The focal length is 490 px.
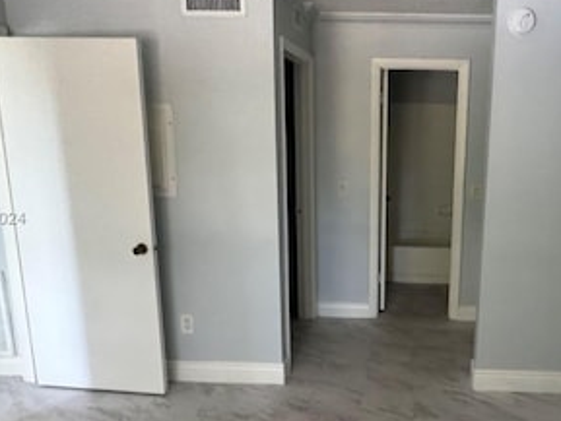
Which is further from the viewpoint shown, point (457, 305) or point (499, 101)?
point (457, 305)

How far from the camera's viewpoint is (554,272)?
248cm

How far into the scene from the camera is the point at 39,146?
2.95 metres

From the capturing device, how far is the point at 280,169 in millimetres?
2843

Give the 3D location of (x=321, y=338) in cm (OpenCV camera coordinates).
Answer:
(34, 94, 361)

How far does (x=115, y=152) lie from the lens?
283 centimetres

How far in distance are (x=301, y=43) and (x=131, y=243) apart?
1651mm

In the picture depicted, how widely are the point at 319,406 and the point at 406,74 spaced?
321cm

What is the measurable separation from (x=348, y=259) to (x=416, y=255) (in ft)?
3.42

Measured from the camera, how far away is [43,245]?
3.07m

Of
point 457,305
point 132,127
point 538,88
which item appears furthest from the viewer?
point 457,305

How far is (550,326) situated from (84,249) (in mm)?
2626

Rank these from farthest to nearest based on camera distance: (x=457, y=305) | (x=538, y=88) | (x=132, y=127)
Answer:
(x=457, y=305), (x=132, y=127), (x=538, y=88)

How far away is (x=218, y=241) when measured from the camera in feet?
9.71

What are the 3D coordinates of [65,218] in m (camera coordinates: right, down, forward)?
(-1.08, 0.05, 2.99)

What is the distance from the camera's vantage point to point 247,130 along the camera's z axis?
278 centimetres

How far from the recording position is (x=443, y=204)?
481 centimetres

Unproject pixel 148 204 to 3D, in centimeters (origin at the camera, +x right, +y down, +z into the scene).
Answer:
(-64, -3, 285)

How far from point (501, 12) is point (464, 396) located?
2.13 meters

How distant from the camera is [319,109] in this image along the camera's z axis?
3.74 m

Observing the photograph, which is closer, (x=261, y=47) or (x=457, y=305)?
(x=261, y=47)

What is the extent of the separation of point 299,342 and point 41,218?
174 centimetres

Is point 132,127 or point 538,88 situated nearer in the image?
point 538,88
